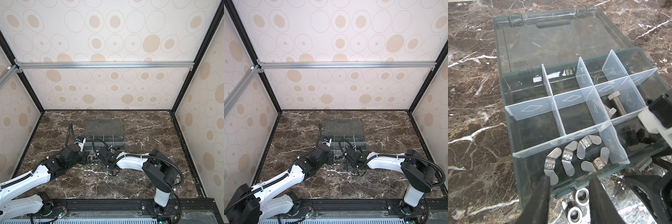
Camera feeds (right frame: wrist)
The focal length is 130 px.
Operator: find the forward offset of the silver screw at pixel (642, 165) from the fingertips along the gripper's axis
(Unit: cm) A rough figure will do.
Robot: 10
Operator: What's the horizontal offset of the silver screw at pixel (642, 165) from the tool tip in this view in cm? A rough figure will do. Positive means left.
Robot: -13
Operator: Does the end effector need a leftward or rightward shift to align with the dark grey organizer box at pixel (515, 170)?
Robot: left
Operator: What's the camera depth reading for the dark grey organizer box at pixel (515, 170) in cm? A rough figure will do.
Robot: 17
